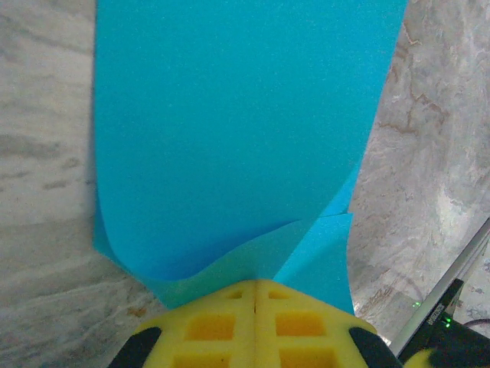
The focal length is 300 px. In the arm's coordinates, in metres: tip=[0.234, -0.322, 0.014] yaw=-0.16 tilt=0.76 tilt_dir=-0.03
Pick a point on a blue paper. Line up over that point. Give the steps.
Blue paper: pixel (235, 106)
Spot straight below the gripper: (249, 294)
Offset right in the picture ≈ -0.005 m
Offset up in the picture ≈ 0.058 m
Picture right, in the arm's axes = (cos(yaw), sin(yaw)) = (cos(-0.16), sin(-0.16)) = (0.987, -0.159)
Picture up, in the arm's axes = (-sin(yaw), cos(yaw)) = (0.159, 0.987)
Move = offset right · picture right + offset up · picture up = -0.005 · (0.987, -0.159) + 0.058 · (0.159, 0.987) = (0.004, 0.058) m
Target = tip + move = (0.234, -0.322) + (0.004, 0.058) = (0.238, -0.264) m
Distance to move = √(0.004² + 0.058²) = 0.058 m
Lined up before moving (within 0.02 m)? 0.058 ≥ 0.02, so no
